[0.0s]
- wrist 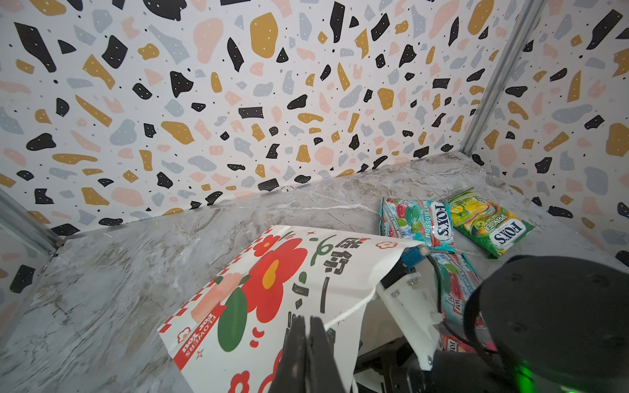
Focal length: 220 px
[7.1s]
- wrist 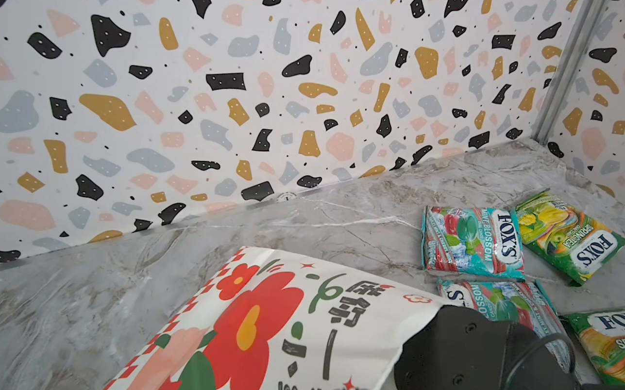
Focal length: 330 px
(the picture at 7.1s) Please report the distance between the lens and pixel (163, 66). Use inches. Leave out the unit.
19.2
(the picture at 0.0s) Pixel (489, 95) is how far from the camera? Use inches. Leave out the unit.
24.9
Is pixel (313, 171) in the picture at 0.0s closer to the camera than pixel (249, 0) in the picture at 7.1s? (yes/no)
no
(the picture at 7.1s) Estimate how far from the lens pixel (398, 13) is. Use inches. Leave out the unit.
20.7
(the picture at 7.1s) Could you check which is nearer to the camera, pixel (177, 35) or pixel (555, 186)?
pixel (177, 35)
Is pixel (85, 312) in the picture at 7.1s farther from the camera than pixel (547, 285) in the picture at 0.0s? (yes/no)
yes
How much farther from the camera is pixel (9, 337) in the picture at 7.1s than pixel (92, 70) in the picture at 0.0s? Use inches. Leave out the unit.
3.3
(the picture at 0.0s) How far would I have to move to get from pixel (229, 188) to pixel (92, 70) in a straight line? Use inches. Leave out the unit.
12.5
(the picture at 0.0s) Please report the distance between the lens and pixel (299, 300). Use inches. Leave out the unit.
7.1
